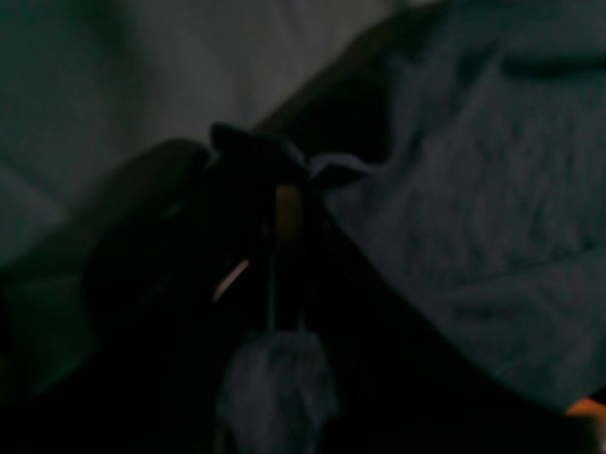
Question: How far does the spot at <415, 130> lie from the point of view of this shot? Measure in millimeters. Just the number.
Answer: 177

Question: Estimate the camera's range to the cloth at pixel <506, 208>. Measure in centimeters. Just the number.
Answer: 21.2

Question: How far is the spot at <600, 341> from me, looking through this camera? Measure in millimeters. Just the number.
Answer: 267

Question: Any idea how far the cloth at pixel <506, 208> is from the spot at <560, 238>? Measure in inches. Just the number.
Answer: 2.3

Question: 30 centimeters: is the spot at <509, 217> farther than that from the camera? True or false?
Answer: false

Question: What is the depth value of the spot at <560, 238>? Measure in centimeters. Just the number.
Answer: 23.8

